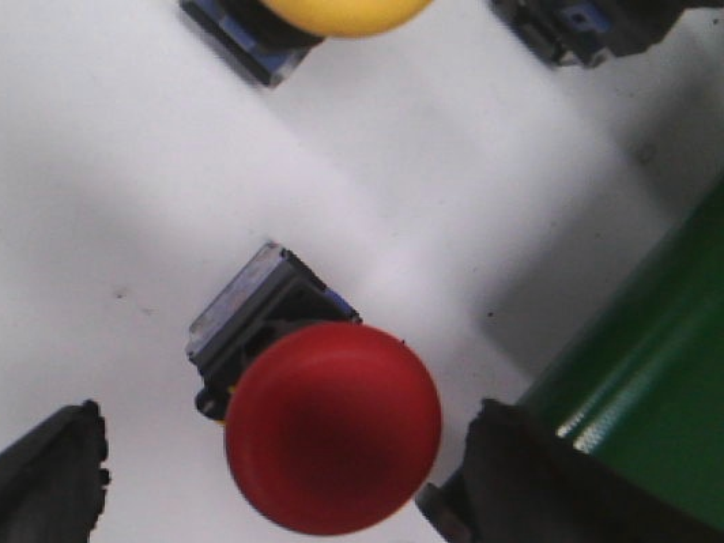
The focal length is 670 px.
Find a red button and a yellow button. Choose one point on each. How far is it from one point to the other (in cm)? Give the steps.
Red button: pixel (334, 418), depth ~ 11.3 cm
Yellow button: pixel (312, 23), depth ~ 10.2 cm
Offset in the image plane ~ 6.2 cm
Depth offset = 11.3 - 10.2 = 1.1 cm
Total distance = sqrt(offset in the image plane**2 + depth offset**2) = sqrt(6.2**2 + 1.1**2) = 6.3 cm
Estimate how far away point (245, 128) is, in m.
0.175
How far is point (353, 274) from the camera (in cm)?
18.9
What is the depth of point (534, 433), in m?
0.103
